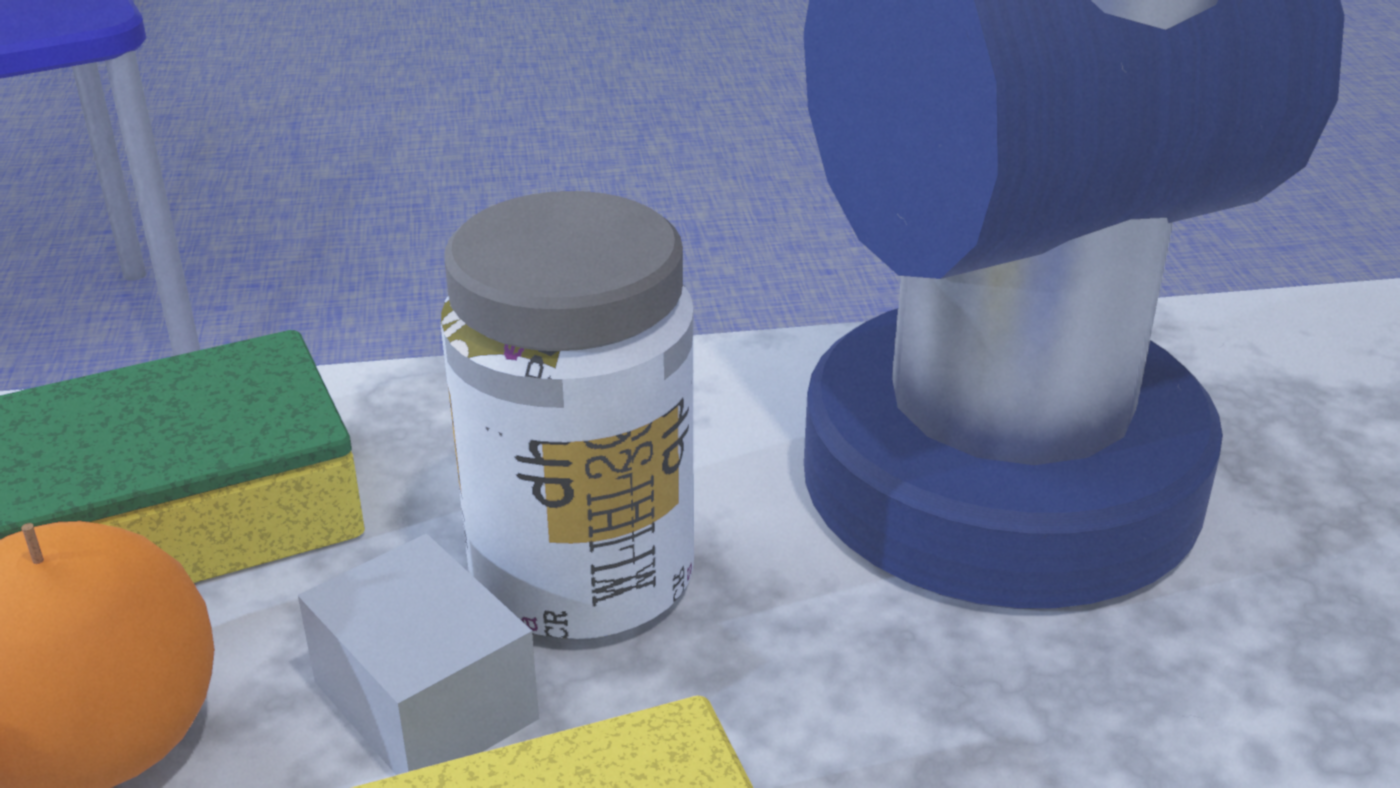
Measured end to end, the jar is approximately 12.0 cm.
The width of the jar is 6.2 cm.
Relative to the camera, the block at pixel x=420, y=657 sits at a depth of 36.9 cm.
